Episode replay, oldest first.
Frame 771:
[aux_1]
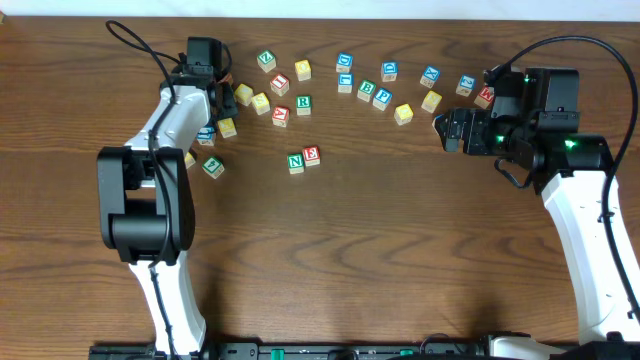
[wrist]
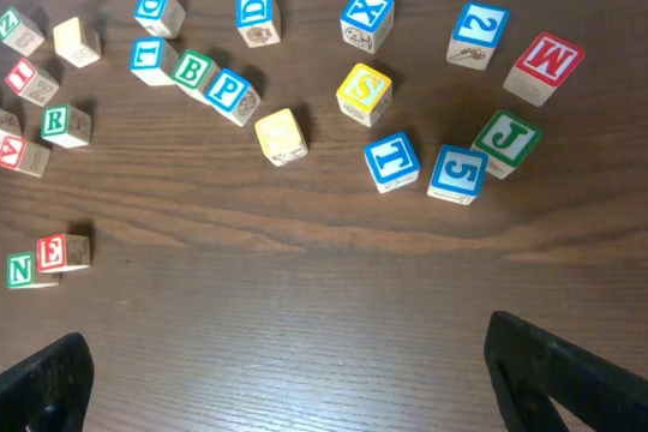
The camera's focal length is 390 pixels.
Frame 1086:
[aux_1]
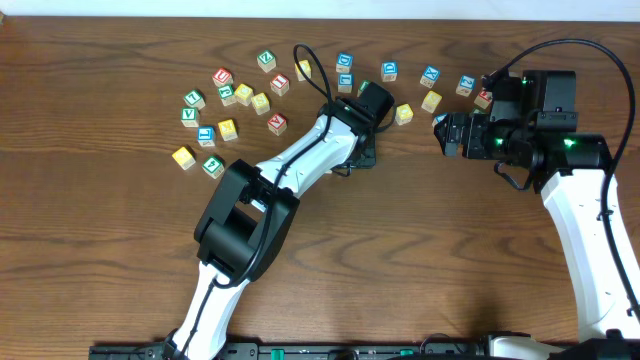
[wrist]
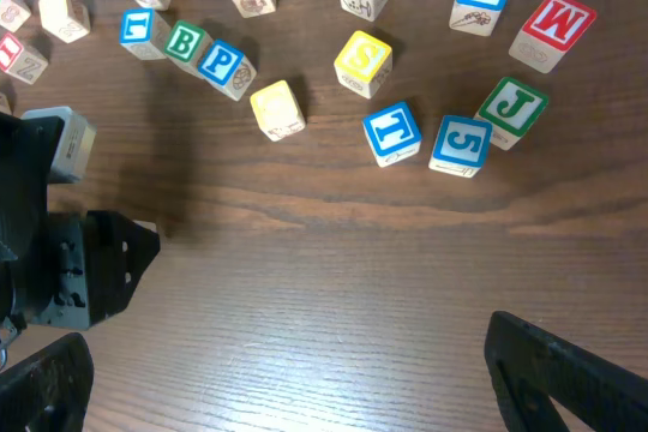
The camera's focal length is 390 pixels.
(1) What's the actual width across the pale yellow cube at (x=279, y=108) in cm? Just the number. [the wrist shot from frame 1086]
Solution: 3.2
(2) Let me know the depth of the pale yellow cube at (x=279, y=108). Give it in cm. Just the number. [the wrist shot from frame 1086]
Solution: 28.2
